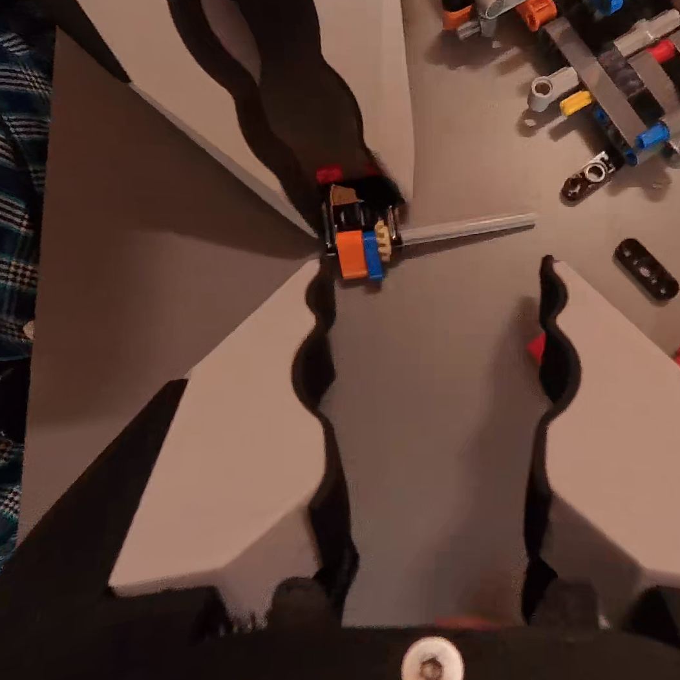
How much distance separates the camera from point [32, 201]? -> 8.6 in
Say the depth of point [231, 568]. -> 2.6 in
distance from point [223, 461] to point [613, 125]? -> 5.8 in
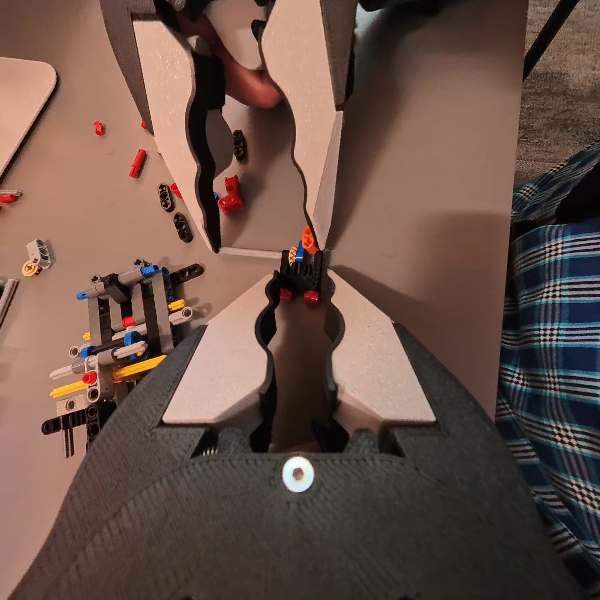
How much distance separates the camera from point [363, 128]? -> 6.9 in
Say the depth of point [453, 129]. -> 6.5 in
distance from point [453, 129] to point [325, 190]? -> 4.4 in
